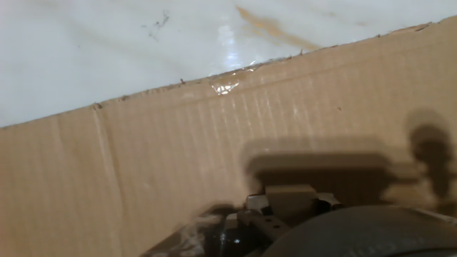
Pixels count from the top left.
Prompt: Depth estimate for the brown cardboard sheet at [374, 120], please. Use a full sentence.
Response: The scene depth at the brown cardboard sheet at [374, 120] is 8.7 inches.

